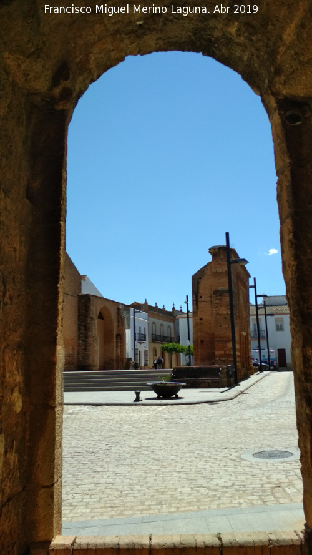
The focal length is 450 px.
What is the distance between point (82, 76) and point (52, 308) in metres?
1.89

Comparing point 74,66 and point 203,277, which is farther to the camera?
point 203,277

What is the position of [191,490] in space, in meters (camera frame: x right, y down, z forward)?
(0.37, 2.20, 4.67)

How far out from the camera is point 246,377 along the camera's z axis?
26.4 m

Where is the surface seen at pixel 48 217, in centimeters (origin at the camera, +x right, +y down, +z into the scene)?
(-76, -43, 322)

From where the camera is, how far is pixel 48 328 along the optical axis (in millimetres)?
3047

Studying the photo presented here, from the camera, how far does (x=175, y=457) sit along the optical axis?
6.30 meters

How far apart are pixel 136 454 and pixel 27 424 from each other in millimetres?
4027

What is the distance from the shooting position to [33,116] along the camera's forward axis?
3324 millimetres

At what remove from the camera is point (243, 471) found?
538 centimetres

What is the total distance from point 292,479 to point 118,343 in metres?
29.1

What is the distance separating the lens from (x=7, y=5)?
8.98 feet

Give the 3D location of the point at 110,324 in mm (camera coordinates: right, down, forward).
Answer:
(-3313, 3473, 33062)

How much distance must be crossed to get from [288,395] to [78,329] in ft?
53.4

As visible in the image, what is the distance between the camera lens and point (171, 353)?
5100cm

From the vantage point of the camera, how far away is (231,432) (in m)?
8.15

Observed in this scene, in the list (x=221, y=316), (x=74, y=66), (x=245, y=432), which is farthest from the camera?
(x=221, y=316)

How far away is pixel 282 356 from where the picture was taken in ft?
181

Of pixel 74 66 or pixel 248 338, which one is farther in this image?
pixel 248 338

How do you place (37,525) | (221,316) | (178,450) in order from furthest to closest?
(221,316)
(178,450)
(37,525)

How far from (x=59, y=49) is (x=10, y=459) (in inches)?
110

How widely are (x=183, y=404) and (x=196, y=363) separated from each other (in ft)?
34.9

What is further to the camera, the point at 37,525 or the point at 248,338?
the point at 248,338
